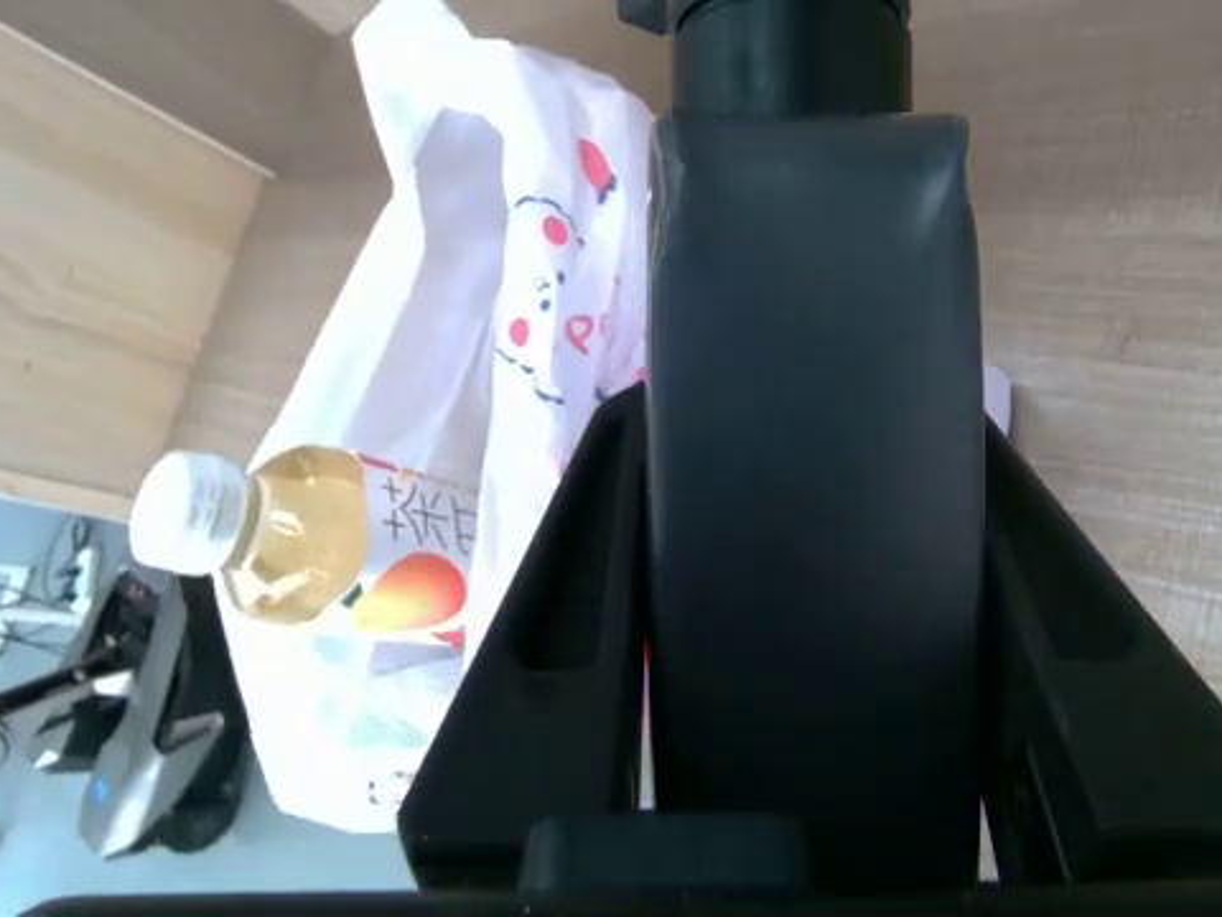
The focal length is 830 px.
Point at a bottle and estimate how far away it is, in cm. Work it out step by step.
Position in the image: (332, 536)
Endpoints: (290, 621), (312, 447)
Span in pixels = √((312 − 290)² + (621 − 447)²) = 175 px
Actual span ≈ 6.4 cm
Depth = focal length × actual span / span in pixels = 830 × 6.4 / 175 = 30.4 cm
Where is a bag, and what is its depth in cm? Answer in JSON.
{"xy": [416, 357], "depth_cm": 44.7}
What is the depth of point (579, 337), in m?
0.328
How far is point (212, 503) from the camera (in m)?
0.274
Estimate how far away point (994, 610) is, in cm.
9.1
